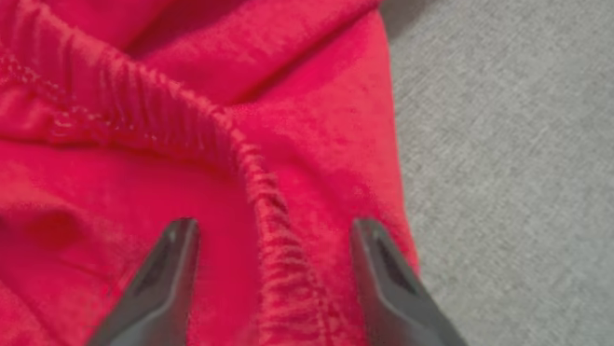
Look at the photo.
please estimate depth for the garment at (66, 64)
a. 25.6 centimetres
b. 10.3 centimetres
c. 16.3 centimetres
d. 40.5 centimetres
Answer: b
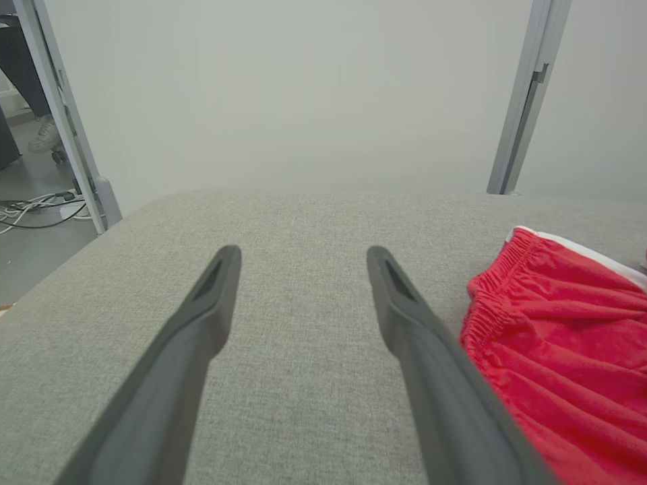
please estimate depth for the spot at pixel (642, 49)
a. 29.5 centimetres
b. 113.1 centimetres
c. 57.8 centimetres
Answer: c
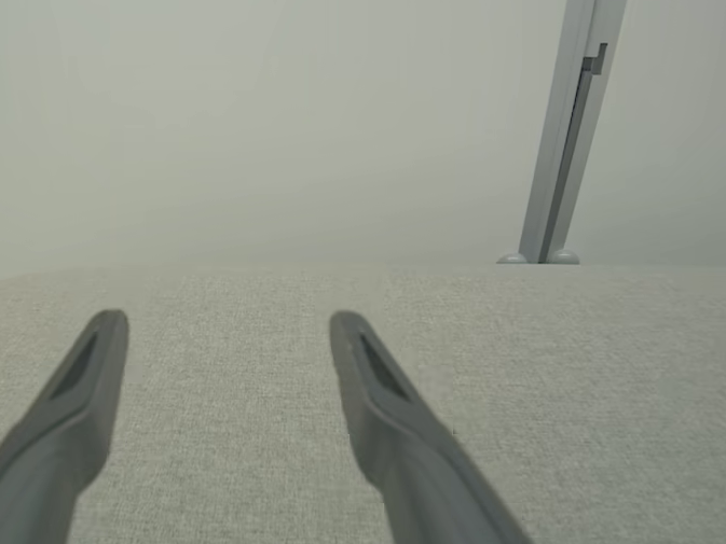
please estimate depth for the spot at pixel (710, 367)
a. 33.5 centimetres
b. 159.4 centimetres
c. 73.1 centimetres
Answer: a
